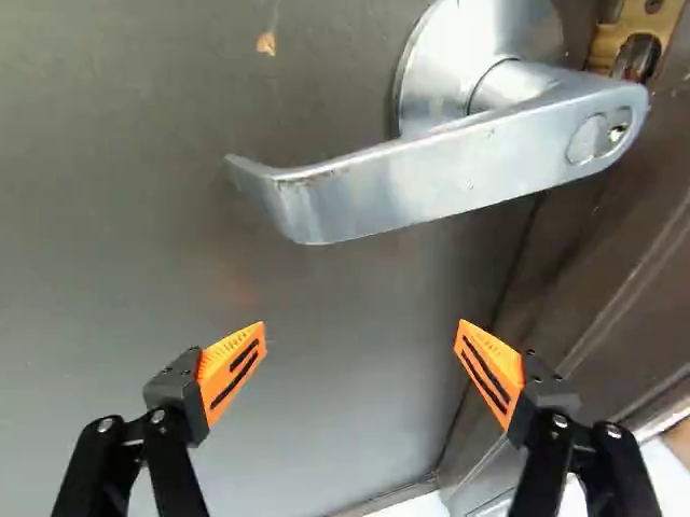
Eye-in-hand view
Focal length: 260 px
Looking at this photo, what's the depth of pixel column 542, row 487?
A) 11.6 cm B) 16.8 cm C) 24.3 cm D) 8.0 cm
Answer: D) 8.0 cm
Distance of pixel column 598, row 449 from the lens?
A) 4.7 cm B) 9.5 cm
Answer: B) 9.5 cm
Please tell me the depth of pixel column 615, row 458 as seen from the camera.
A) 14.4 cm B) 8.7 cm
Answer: B) 8.7 cm
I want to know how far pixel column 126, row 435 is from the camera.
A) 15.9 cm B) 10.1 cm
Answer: B) 10.1 cm
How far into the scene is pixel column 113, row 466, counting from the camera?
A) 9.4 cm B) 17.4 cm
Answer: A) 9.4 cm
